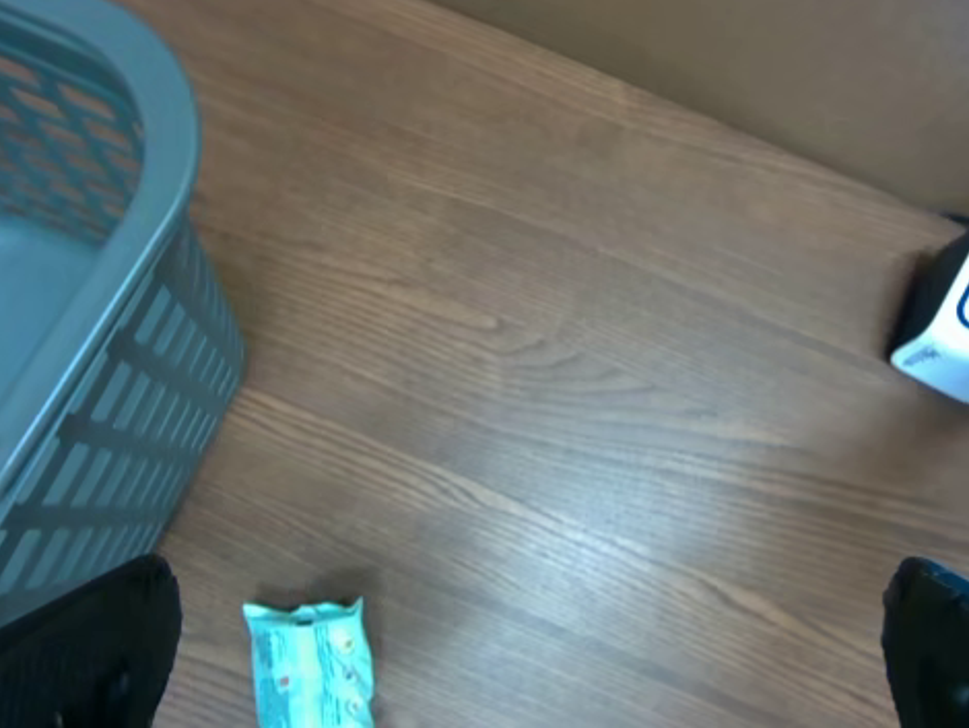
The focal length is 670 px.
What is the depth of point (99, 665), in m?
0.08
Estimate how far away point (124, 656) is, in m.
0.08
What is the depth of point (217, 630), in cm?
43.6
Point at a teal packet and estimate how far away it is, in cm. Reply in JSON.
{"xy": [306, 642], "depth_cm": 41.1}
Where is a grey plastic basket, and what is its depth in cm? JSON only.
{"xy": [54, 349], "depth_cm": 21.3}
